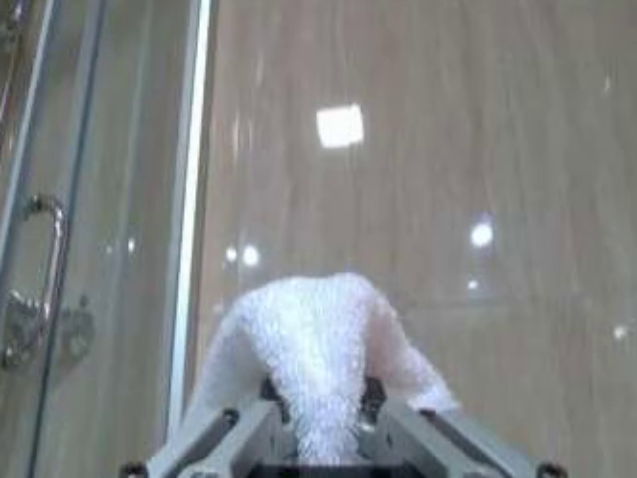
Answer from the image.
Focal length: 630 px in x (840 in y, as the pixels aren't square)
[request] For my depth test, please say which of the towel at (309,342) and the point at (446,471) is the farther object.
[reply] the towel at (309,342)
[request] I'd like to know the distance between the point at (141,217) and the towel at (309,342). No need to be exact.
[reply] 831 mm
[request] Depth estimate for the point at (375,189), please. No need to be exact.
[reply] 1149 mm
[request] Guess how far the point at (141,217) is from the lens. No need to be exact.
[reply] 989 mm
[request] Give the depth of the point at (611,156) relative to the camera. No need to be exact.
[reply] 1106 mm
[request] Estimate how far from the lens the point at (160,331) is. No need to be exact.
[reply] 1038 mm
